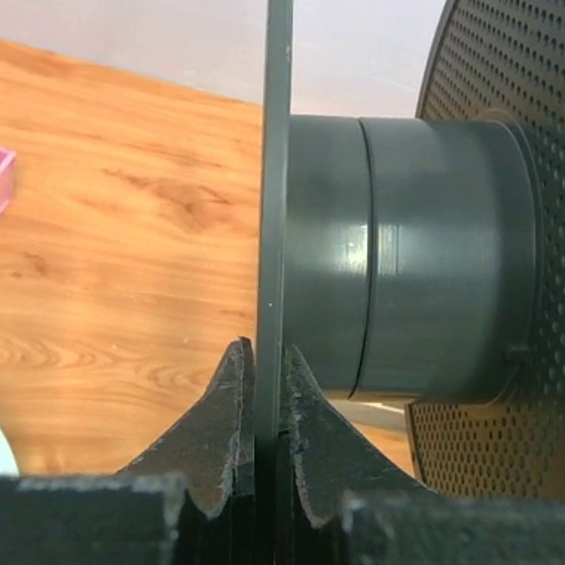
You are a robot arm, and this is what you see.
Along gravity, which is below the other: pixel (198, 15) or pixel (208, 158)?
pixel (208, 158)
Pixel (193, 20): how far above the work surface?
8.9 centimeters
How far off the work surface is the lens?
53.7 centimeters
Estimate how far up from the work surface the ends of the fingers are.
40.5 centimeters
